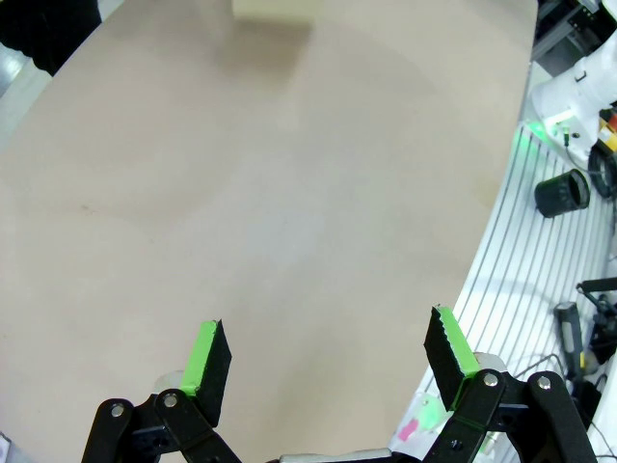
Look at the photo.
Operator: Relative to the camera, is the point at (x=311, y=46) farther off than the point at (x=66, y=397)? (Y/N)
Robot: Y.
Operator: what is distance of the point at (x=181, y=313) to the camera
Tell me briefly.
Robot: The point at (x=181, y=313) sits about 344 millimeters away.
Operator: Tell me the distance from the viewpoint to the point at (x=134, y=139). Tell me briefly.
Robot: I'd estimate 362 millimeters.
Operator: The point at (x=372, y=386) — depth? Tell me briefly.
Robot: Estimated at 367 millimeters.
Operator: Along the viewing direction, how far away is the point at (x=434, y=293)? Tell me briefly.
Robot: Close to 397 millimeters.
